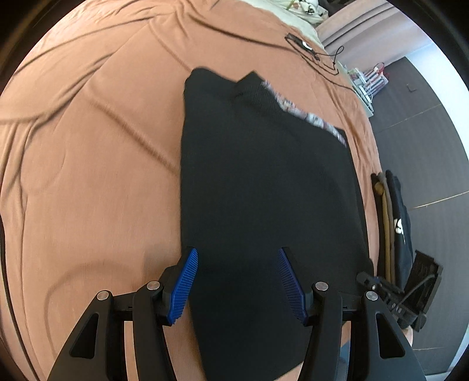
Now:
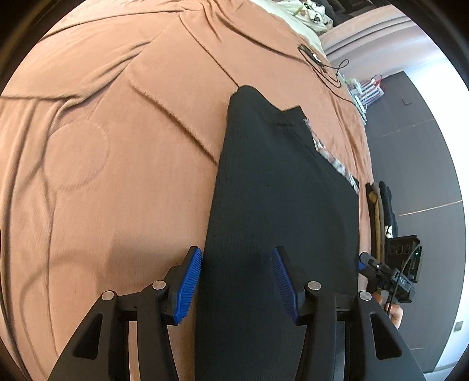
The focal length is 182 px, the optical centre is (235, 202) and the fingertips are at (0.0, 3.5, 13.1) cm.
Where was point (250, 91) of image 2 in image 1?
[201, 73]
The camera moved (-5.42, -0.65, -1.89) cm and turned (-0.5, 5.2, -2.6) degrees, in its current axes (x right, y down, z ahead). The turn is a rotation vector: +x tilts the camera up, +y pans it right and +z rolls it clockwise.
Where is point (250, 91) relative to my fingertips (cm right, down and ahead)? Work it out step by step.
Match in image 1: (201, 73)
Lens distortion: too large to triangulate
Depth by eye ≈ 17.4 cm
Right of the camera ≈ 1.6 cm
Down from the camera ≈ -12.2 cm
From the fingertips = (right, down, depth) - fingertips = (1.6, -12.2, 17.4) - (0.0, 3.5, 13.1) = (1.6, -15.7, 4.3) cm
Between the fingers? no
